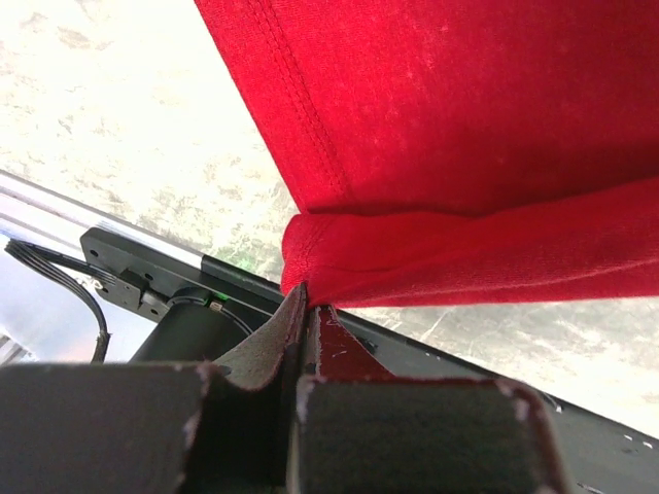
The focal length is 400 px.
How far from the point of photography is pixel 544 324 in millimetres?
192

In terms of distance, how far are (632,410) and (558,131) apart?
0.171 meters

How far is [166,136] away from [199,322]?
10.6cm

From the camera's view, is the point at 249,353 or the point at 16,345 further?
the point at 16,345

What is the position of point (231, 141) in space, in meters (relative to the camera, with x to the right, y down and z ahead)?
(-0.044, -0.049, 0.181)

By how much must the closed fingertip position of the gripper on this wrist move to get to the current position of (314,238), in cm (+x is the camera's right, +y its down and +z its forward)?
(0.0, -2.3, 2.1)

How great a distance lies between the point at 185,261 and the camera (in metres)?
0.254

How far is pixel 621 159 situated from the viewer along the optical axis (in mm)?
130

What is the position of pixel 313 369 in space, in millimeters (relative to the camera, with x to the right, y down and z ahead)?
(-3, 23, 78)

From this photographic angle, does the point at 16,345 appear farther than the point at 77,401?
Yes

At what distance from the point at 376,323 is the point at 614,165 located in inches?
5.54

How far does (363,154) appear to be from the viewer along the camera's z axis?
159 millimetres

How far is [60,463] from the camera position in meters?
0.029

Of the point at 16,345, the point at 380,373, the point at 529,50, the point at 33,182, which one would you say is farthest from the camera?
the point at 16,345

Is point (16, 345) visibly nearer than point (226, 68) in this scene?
No

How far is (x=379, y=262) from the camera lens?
155 millimetres

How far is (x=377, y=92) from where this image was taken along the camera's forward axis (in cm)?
14.2

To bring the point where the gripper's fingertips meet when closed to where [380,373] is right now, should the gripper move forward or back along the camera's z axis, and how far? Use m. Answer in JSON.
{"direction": "back", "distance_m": 0.070}

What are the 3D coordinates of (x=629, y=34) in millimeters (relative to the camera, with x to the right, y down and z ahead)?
(83, -59, 110)

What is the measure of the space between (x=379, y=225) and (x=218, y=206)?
0.091 m

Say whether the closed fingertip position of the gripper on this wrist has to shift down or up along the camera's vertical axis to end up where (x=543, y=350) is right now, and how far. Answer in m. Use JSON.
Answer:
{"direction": "down", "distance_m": 0.034}

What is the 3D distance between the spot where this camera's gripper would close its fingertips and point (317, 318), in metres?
0.039

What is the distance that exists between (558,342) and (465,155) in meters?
0.114

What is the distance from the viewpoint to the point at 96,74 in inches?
7.11

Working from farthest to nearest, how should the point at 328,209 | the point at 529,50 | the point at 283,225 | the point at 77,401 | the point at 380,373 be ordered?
1. the point at 283,225
2. the point at 328,209
3. the point at 529,50
4. the point at 380,373
5. the point at 77,401

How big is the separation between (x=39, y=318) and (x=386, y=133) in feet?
1.327

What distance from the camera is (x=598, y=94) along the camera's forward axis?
12.1 cm
